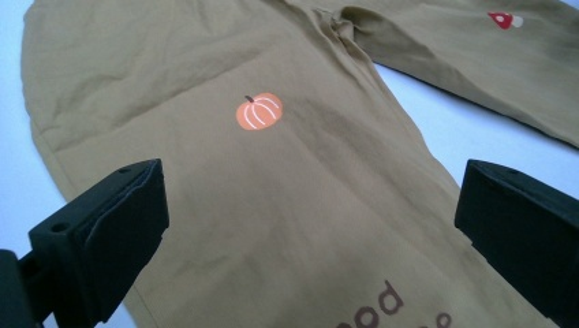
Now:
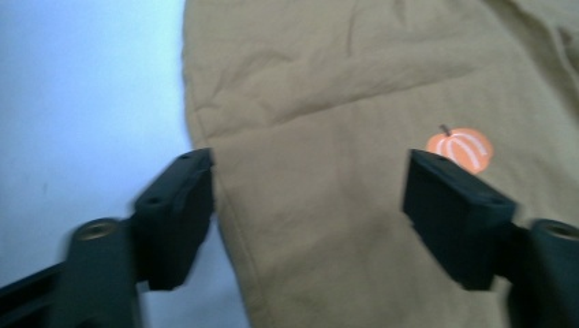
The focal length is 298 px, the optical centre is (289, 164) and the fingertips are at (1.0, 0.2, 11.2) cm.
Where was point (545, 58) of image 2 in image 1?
[310, 32]
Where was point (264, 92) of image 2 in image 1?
[100, 107]
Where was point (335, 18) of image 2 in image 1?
[153, 39]
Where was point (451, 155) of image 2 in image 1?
[255, 114]
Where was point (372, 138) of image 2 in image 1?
[191, 118]
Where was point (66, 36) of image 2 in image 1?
out of view
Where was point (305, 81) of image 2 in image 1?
[131, 90]
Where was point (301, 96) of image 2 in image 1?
[129, 102]
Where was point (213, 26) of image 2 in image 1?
[48, 67]
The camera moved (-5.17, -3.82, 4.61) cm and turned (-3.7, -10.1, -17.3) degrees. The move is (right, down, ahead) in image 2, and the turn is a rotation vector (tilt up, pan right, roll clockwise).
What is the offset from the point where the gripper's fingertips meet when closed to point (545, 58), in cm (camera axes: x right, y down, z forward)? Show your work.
Same point in image 1: (310, 32)
Lens distortion: small
Without the rotation = (310, 32) rotated by (3.7, 10.1, 17.3) degrees = (410, 24)
Shift in x = 410 - 545 = -135 px
Pixels from centre = 410 - 289 = 121 px
Depth = (focal length × move right - pixels from centre × move ahead) / shift = (298 × (-5.17) - 121 × 4.61) / (-135) = (-1540.66 - 557.81) / (-135) = -2098.47 / (-135) = 15.5 cm
Right of the camera ≈ 13.5 cm
Down from the camera ≈ -5.6 cm
From the fingertips = (right, down, depth) - fingertips = (13.5, -5.6, 15.5) - (1.0, 0.2, 11.2) = (12.5, -5.8, 4.3) cm
Between the fingers? no
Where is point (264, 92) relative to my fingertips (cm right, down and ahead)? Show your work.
Same point in image 1: (100, 107)
Lens distortion: small
Without the rotation = (100, 107) rotated by (3.7, 10.1, 17.3) degrees = (189, 50)
Shift in x = 189 - 264 = -75 px
Pixels from centre = 189 - 289 = -100 px
Depth = (focal length × move right - pixels from centre × move ahead) / shift = (298 × (-5.17) - (-100) × 4.61) / (-75) = (-1540.66 - (-461)) / (-75) = -1079.66 / (-75) = 14.4 cm
Right of the camera = (x - centre x) × depth / focal length = (264 - 289) × 14.4 / 298 = -1.2 cm
Down from the camera = (y - centre y) × depth / focal length = (92 - 164) × 14.4 / 298 = -3.5 cm
From the fingertips = (right, down, depth) - fingertips = (-1.2, -3.5, 14.4) - (1.0, 0.2, 11.2) = (-2.2, -3.7, 3.2) cm
Between the fingers? no
